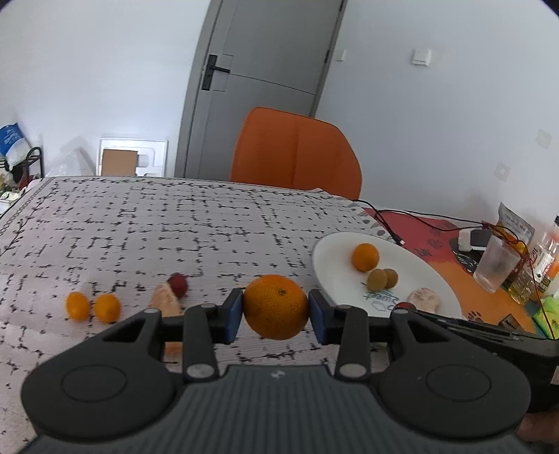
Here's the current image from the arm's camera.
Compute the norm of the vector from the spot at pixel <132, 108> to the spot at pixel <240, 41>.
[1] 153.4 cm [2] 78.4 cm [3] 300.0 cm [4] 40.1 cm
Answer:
2
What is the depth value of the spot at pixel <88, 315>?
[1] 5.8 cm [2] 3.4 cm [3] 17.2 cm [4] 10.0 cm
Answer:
3
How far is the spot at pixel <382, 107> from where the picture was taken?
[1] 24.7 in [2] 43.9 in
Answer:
2
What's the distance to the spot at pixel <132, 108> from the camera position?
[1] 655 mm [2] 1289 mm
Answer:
2
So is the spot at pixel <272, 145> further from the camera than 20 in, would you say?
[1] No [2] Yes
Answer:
2
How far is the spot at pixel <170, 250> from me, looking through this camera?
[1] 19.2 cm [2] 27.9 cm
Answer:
2
